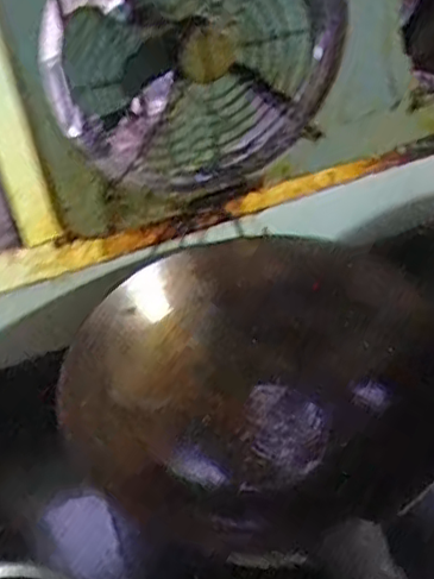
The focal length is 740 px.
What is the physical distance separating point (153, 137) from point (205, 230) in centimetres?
12.6

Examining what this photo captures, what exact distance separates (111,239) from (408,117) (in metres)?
0.400

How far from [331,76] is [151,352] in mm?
362

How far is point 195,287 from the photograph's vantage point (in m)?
0.792

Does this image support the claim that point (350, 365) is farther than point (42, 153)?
Yes

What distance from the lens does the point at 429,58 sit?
1.157 metres

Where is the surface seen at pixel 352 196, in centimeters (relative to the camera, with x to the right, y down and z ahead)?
(18.0, -12.3, 98.8)

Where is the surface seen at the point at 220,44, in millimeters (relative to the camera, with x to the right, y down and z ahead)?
(4, -249, 764)

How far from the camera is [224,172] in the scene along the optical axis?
89.1 centimetres

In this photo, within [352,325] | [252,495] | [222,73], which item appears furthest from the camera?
[352,325]

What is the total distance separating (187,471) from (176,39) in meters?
0.429

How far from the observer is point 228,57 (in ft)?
2.548

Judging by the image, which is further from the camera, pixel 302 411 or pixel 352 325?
pixel 352 325

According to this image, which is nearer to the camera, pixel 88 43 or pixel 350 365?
pixel 88 43

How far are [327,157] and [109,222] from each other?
280 mm

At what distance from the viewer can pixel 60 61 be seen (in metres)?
0.752

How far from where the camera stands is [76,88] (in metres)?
0.781

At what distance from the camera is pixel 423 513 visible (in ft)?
2.233

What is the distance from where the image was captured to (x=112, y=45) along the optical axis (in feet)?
2.469

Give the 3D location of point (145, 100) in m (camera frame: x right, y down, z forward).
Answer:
(-0.077, -0.203, 0.807)

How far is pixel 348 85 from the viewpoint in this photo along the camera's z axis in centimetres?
85.0

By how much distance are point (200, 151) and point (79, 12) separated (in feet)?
0.687

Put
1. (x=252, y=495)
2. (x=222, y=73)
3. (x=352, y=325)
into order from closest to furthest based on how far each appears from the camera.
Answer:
(x=252, y=495) → (x=222, y=73) → (x=352, y=325)
